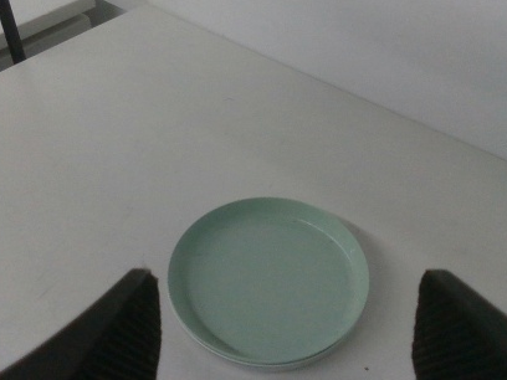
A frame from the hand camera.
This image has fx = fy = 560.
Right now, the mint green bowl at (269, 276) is 43.1 cm from the gripper tips.
